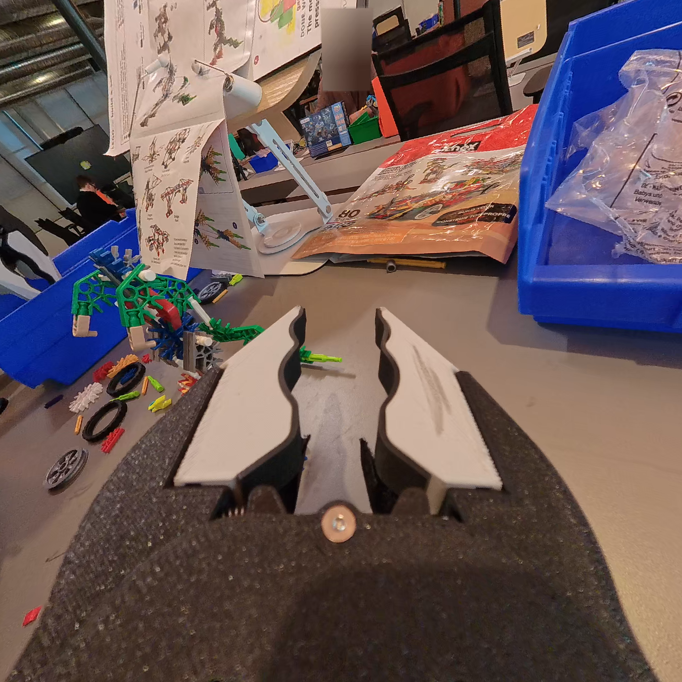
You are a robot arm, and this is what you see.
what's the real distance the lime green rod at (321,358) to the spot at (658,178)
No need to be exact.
0.23 m
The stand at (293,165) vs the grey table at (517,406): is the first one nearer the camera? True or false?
False
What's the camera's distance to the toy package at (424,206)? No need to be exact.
It's roughly 0.33 m from the lens.
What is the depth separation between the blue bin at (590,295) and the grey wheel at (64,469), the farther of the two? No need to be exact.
Close to 0.12 m.
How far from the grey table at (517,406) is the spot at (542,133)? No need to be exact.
0.15 m
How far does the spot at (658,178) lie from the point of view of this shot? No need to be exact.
About 0.16 m from the camera.
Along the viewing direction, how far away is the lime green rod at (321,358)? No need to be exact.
Looks like 0.22 m.
